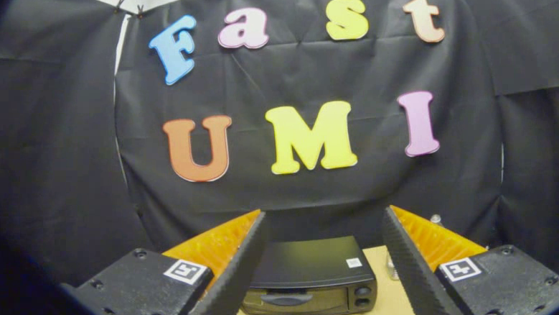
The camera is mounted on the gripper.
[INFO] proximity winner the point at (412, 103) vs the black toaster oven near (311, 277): black toaster oven near (311, 277)
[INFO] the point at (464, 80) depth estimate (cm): 79.3
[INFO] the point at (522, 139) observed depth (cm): 61.9
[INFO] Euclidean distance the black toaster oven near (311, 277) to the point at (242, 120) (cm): 72.2
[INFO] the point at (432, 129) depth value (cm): 85.3
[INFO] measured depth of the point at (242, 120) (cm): 94.3
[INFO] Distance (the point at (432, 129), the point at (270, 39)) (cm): 86.4
